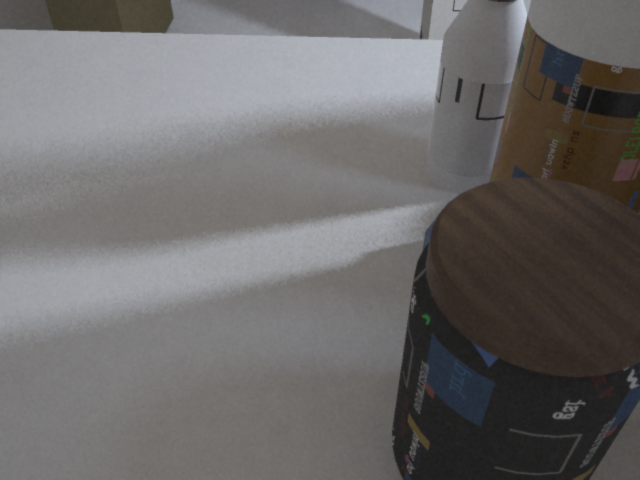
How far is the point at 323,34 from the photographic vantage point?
2002 millimetres

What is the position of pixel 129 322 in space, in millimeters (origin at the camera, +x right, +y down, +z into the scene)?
(-103, 45, 339)

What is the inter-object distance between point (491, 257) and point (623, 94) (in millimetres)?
101

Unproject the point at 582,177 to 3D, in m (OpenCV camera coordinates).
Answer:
(0.113, -0.027, 0.270)

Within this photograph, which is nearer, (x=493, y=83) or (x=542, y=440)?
(x=542, y=440)

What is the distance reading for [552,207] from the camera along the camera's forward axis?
0.209m

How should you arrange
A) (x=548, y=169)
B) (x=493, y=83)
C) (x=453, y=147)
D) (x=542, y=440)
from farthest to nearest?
(x=453, y=147)
(x=493, y=83)
(x=548, y=169)
(x=542, y=440)

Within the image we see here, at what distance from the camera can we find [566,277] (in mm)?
186

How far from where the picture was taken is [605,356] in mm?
170

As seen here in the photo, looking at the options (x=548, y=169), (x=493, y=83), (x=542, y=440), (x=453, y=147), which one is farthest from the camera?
(x=453, y=147)

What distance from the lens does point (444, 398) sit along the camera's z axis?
20.6 centimetres

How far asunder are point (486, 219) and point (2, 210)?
0.330m

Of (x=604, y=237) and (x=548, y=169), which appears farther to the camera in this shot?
(x=548, y=169)

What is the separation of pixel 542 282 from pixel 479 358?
2.9cm

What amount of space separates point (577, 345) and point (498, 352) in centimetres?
2.2

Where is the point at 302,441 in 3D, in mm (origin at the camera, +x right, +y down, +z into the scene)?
(-8, 93, 287)

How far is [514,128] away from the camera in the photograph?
28.5cm

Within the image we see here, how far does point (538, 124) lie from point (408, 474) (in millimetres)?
158

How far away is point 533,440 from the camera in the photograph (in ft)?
0.641

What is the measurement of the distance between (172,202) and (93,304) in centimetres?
9.2

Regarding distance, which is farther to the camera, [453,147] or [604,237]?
[453,147]

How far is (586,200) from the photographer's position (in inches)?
8.34

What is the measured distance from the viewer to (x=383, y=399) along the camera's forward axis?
303 millimetres
